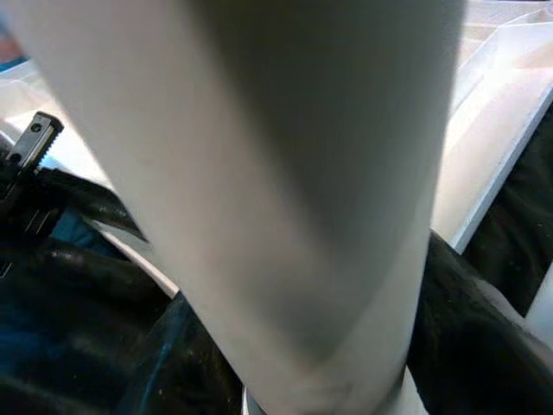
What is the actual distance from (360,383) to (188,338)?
0.03 meters

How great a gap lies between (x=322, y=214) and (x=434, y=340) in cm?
3.0

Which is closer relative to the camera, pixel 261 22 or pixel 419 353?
pixel 261 22

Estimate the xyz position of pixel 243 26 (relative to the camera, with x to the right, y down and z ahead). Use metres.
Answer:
(-0.004, -0.020, 0.040)

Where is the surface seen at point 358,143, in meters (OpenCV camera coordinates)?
(0.012, -0.009, 0.051)

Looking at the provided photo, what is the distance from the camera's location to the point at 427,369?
0.06 metres

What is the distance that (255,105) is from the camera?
47 millimetres

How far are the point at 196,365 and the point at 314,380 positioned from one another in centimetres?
2.0

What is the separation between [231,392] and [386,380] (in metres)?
0.03

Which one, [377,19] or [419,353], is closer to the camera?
[377,19]

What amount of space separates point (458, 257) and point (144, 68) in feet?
0.20

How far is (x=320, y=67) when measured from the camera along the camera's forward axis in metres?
0.04

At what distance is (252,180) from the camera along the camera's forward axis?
0.05m

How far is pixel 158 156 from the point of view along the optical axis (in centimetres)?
5.1

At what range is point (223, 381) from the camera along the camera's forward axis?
0.06 meters

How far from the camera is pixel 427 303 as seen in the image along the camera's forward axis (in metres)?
0.06

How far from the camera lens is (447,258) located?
6.5 centimetres

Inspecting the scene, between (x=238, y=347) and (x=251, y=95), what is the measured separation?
0.04 m

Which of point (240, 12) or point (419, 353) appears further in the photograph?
point (419, 353)

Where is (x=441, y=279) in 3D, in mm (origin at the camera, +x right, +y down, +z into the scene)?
(30, 14, 63)

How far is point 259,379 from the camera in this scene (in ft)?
0.20
